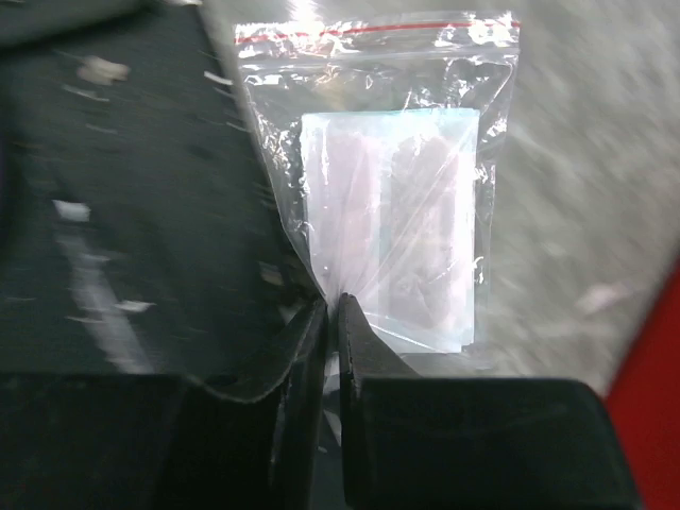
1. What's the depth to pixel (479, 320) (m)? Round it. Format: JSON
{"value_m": 0.17}
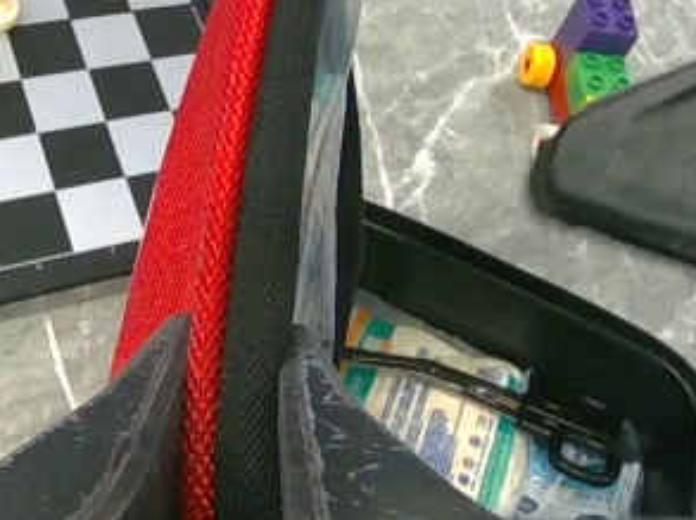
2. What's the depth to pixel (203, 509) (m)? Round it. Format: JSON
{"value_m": 0.11}
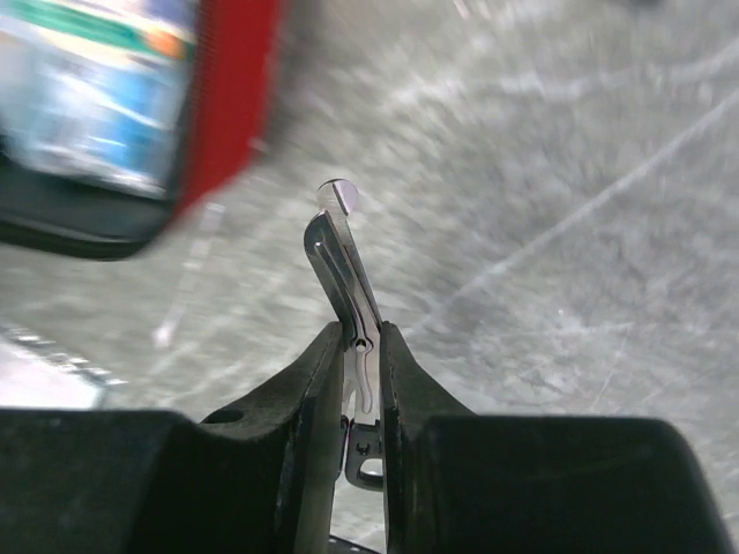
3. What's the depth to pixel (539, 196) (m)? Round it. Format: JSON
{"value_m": 0.25}
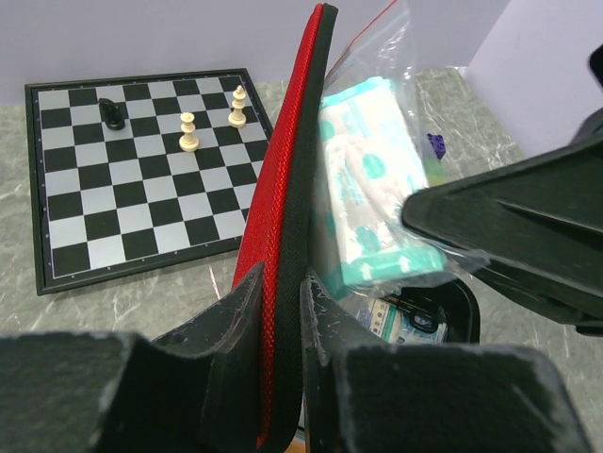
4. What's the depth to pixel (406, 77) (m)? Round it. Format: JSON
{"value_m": 0.16}
